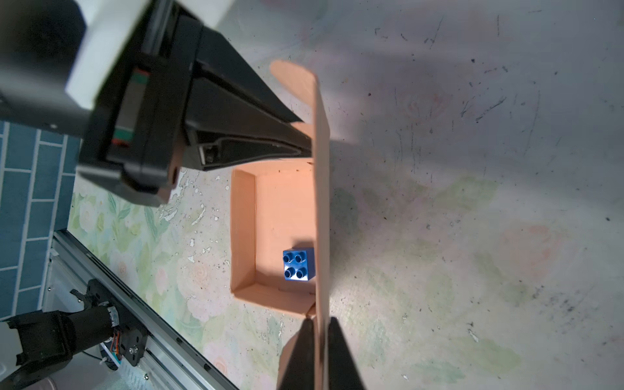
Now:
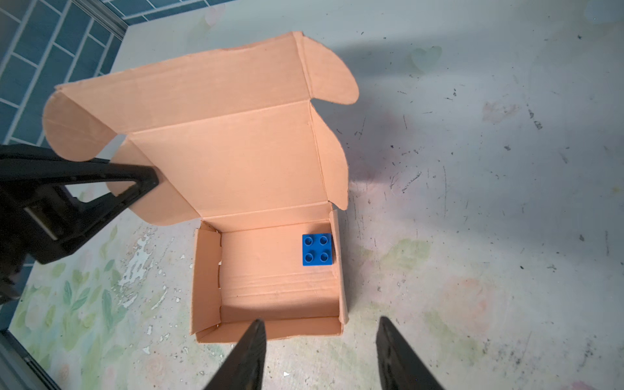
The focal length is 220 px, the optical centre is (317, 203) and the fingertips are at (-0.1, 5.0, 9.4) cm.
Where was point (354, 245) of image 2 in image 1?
[405, 180]
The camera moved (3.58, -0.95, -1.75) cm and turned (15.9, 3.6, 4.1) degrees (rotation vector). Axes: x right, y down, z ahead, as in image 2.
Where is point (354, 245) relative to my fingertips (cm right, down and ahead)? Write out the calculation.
In image 1: (405, 180)
Lens distortion: small
Corrected for the turn = (405, 180) rotated by (-15.9, -3.6, -4.1) degrees = (390, 236)
Disparity in x = 390 - 354 = 36 px
Pixels from centre = 390 - 317 = 73 px
Depth = (focal length * move right - pixels from centre * move ahead) / disparity = (220 * 3.58 - 73 * (-1.75)) / 36 = (787.6 - (-127.75)) / 36 = 915.35 / 36 = 25.4 cm
Right of the camera ≈ 4.2 cm
Down from the camera ≈ 4.5 cm
Offset = (right, down, depth) - fingertips = (4.2, 4.5, 25.4) - (-0.1, 5.0, 9.4) = (4.3, -0.5, 16.0) cm
Would closing now pinch that exact spot? no
